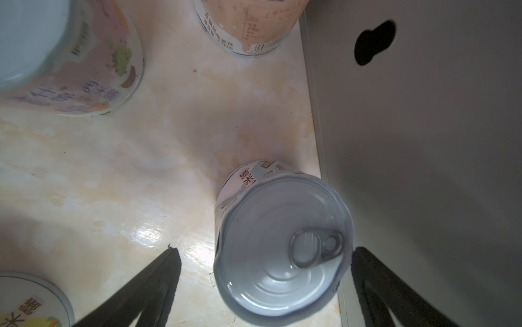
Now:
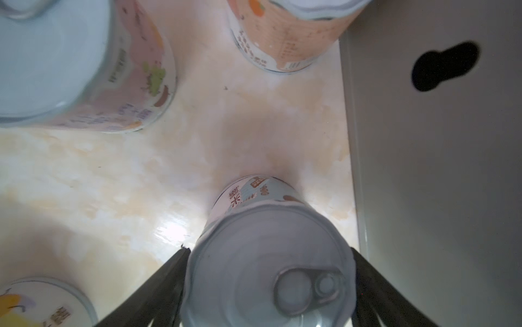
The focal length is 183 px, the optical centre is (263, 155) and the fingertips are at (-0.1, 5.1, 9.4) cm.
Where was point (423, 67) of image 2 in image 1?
[362, 44]
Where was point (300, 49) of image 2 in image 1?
[261, 30]
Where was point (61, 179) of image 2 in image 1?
[20, 167]
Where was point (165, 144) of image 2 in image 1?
[135, 126]
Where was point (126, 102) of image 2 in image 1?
[91, 79]
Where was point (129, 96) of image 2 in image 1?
[94, 72]
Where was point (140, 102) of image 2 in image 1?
[106, 81]
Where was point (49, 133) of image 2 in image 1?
[3, 118]
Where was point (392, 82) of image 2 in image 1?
[342, 60]
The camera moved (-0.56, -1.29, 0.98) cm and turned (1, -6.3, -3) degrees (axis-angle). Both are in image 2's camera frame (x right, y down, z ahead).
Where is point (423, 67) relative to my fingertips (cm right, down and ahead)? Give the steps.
Same point in image 1: (362, 44)
Lens distortion: small
Without the rotation = (362, 44) rotated by (-1, 6.3, 3) degrees = (395, 47)
Shift in x = 395 - 423 = -28 px
Pixels from centre = 395 - 263 = 132 px
Depth = (focal length * move right - pixels from centre * move ahead) / shift = (183 * (-0.56) - 132 * 0.98) / (-28) = (-102.48 - 129.36) / (-28) = -231.84 / (-28) = 8.3 cm
Right of the camera ≈ 7.3 cm
Down from the camera ≈ -3.7 cm
From the fingertips = (right, down, depth) - fingertips = (7.3, -3.7, 8.3) - (-0.1, 5.1, 9.4) = (7.4, -8.8, -1.1) cm
Would the fingertips close on that exact spot? no
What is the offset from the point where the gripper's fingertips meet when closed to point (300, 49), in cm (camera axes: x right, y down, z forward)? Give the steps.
Same point in image 1: (261, 30)
Lens distortion: small, but non-square pixels can throw off triangulation
Estimated depth ≈ 9.7 cm
Right of the camera ≈ 1.9 cm
Down from the camera ≈ -5.2 cm
From the fingertips = (right, down, depth) - fingertips = (1.9, -5.2, 9.7) - (-0.1, 5.1, 9.4) = (2.0, -10.3, 0.3) cm
Would the fingertips close on that exact spot? no
